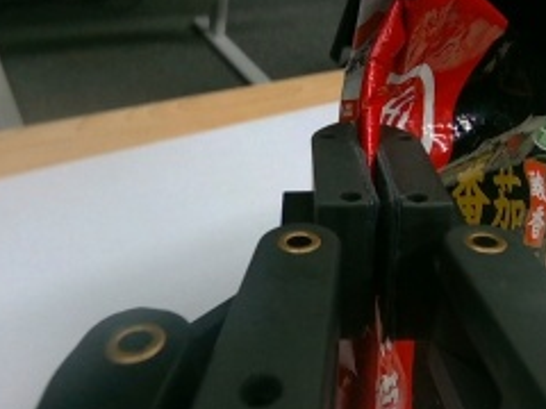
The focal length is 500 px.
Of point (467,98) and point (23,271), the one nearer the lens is point (467,98).
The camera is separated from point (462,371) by 76 mm.
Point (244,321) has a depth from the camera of 62 mm.
